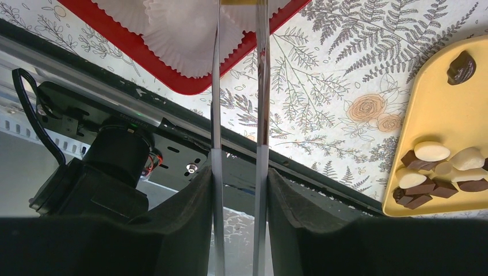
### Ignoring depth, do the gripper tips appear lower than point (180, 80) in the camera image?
Yes.

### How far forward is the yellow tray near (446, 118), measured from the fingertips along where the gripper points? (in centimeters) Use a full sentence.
Along the tool axis, the yellow tray near (446, 118) sits beyond the tool tip by 11.8 centimeters.

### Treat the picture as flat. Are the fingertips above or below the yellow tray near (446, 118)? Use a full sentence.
In the picture, the fingertips are below the yellow tray near (446, 118).

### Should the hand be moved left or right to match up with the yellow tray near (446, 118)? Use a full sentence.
To center on the yellow tray near (446, 118), the arm must translate right.

